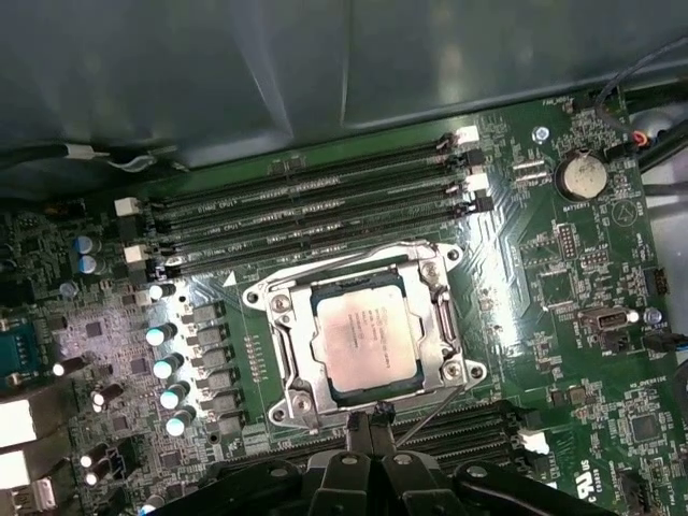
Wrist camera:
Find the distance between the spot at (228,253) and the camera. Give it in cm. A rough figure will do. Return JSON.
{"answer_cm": 20}

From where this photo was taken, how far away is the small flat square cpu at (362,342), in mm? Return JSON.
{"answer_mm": 192}

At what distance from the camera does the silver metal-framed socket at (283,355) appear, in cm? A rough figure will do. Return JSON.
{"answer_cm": 20}

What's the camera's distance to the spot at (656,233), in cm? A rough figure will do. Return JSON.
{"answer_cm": 22}

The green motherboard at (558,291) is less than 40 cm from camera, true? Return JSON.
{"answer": true}

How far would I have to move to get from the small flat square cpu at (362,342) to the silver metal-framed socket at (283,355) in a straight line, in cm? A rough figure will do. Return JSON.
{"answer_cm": 4}

